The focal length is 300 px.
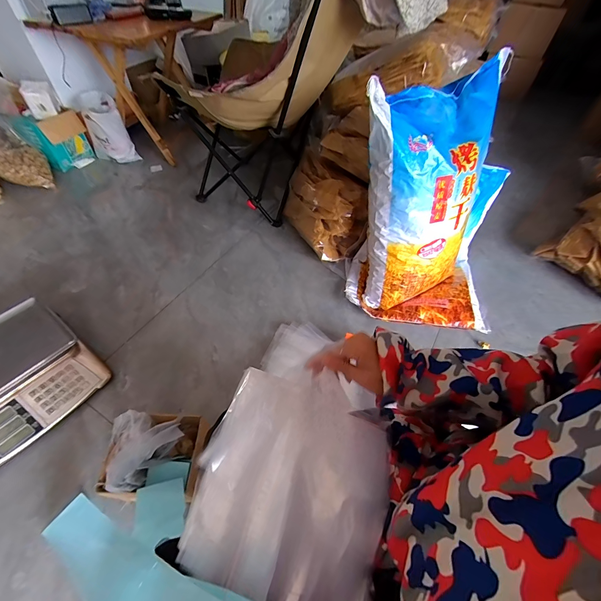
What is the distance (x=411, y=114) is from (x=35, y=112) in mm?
1456

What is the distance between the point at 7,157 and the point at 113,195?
0.375 metres

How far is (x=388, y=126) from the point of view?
65.3 centimetres

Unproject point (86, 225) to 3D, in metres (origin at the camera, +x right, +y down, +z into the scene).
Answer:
(-1.075, -0.376, 1.514)

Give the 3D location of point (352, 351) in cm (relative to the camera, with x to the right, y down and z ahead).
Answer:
(6.3, 6.1, 36.1)

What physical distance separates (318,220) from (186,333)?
1.792ft

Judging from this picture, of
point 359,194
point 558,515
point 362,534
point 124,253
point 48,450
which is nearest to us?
point 558,515

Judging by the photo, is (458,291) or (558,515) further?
(458,291)

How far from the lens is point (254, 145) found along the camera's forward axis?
137.0 centimetres

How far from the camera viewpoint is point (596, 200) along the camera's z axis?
121.0 cm

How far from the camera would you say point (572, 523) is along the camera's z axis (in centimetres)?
18.1

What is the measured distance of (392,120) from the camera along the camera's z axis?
2.148ft

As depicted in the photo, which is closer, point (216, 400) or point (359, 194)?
point (216, 400)

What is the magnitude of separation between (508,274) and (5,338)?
148.3cm

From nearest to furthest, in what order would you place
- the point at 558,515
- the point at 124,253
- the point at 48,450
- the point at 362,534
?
the point at 558,515 < the point at 362,534 < the point at 48,450 < the point at 124,253

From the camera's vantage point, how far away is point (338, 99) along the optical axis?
42.48 inches

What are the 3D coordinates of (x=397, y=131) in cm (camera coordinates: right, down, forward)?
(21.3, -37.2, 66.4)

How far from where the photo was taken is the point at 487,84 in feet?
2.307

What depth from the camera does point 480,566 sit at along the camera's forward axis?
218 millimetres

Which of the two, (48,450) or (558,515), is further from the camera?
(48,450)

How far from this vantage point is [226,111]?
3.021ft

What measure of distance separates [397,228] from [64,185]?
1489 millimetres

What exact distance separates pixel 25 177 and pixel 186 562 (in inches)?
60.99
